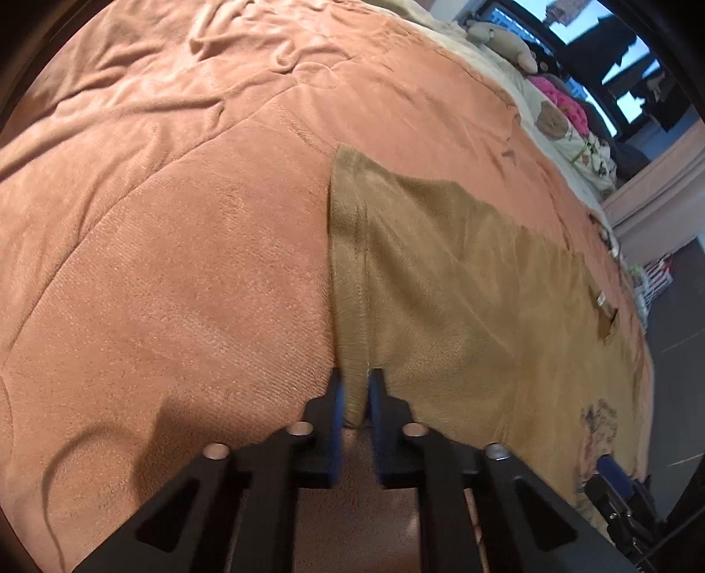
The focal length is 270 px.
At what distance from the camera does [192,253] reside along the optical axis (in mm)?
108

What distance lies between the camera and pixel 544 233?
0.276m

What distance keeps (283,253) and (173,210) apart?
0.065 m

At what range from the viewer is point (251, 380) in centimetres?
9.9

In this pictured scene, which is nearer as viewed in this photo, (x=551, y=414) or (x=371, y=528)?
(x=371, y=528)

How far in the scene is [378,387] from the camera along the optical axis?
0.346 feet

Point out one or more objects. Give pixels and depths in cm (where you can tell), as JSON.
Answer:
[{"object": "orange blanket", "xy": [176, 264], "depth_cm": 10.2}, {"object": "pink curtain", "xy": [656, 194]}]

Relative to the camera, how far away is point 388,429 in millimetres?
80

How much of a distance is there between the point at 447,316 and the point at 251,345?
4.14 inches

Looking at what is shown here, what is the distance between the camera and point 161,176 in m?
0.113

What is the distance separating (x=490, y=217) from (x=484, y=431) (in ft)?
0.571

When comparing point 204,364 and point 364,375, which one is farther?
point 364,375

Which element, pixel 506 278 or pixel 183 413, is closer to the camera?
pixel 183 413

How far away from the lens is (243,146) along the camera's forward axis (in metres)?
0.145

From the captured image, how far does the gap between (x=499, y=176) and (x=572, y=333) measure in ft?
0.658

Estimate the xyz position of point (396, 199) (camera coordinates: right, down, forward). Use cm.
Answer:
(2.8, -7.1, 17.3)

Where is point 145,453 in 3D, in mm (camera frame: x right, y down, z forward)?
(-79, 56, 68)

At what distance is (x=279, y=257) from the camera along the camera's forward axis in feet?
0.416
